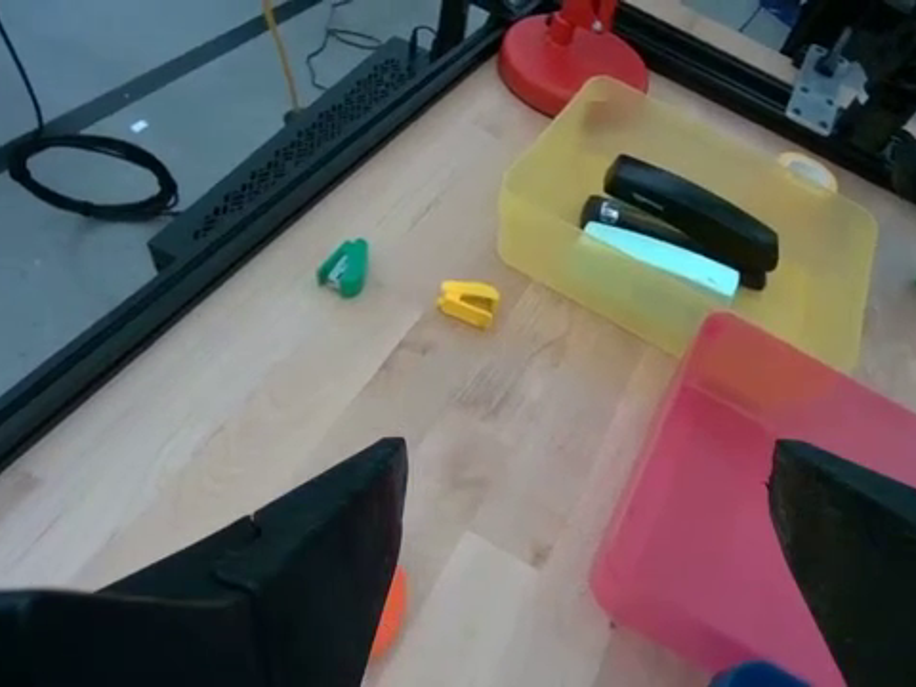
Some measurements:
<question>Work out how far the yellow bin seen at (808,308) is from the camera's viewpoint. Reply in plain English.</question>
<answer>The depth of the yellow bin seen at (808,308) is 50.5 centimetres.</answer>
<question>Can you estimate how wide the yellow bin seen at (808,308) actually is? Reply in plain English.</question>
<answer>The breadth of the yellow bin seen at (808,308) is about 28.3 centimetres.</answer>
